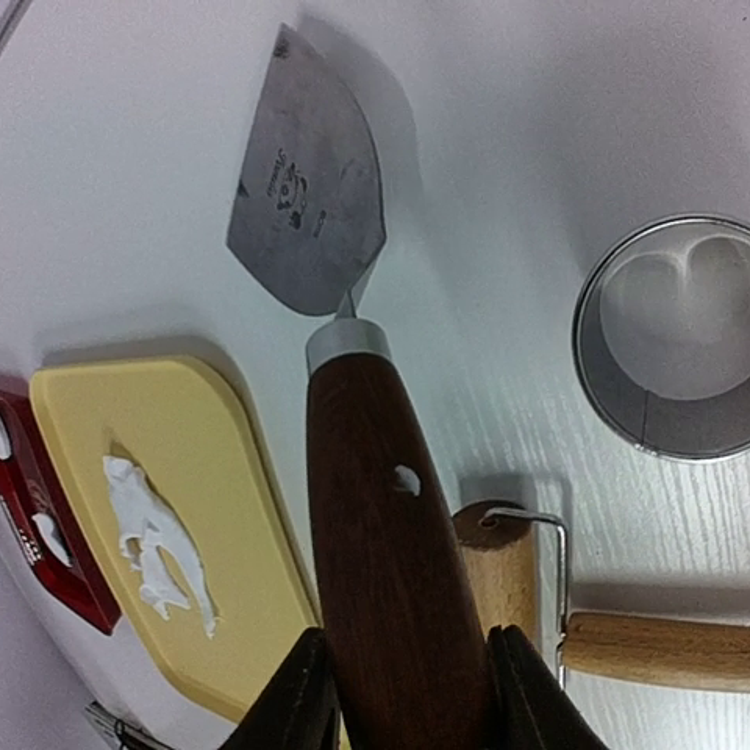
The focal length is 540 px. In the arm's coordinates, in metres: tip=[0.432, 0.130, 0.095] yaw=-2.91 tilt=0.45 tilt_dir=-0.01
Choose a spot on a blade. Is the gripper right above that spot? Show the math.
Blade: pixel (308, 233)
Spot straight below the gripper: (546, 440)
Offset right in the picture: about -0.074 m
Offset up in the picture: about 0.066 m
Picture right, in the arm's axes = (cos(yaw), sin(yaw)) = (cos(-2.91), sin(-2.91)) = (-0.973, -0.230)
Picture up, in the arm's axes = (-sin(yaw), cos(yaw)) = (0.230, -0.973)
Move = offset right * picture right + offset up * picture up = -0.074 * (-0.973, -0.230) + 0.066 * (0.230, -0.973) = (0.087, -0.047) m
Goal = tip + move = (0.432, 0.130) + (0.087, -0.047) = (0.519, 0.083) m
Distance to move = sqrt(0.087^2 + (-0.047)^2) = 0.099 m
Lined up (within 0.02 m)? 0.099 >= 0.02, so no
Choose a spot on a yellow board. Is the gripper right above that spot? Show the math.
Yellow board: pixel (166, 414)
Spot straight below the gripper: (546, 440)
Offset right in the picture: about -0.192 m
Offset up in the picture: about -0.029 m, after correcting for the viewing angle (in raw pixels, the point is above the landing spot)
Picture right, in the arm's axes = (cos(yaw), sin(yaw)) = (cos(-2.91), sin(-2.91)) = (-0.973, -0.230)
Picture up, in the arm's axes = (-sin(yaw), cos(yaw)) = (0.230, -0.973)
Move = offset right * picture right + offset up * picture up = -0.192 * (-0.973, -0.230) + (-0.029) * (0.230, -0.973) = (0.180, 0.072) m
Goal = tip + move = (0.432, 0.130) + (0.180, 0.072) = (0.612, 0.202) m
Distance to move = sqrt(0.180^2 + 0.072^2) = 0.194 m
Lined up (within 0.02 m)? 0.194 >= 0.02, so no
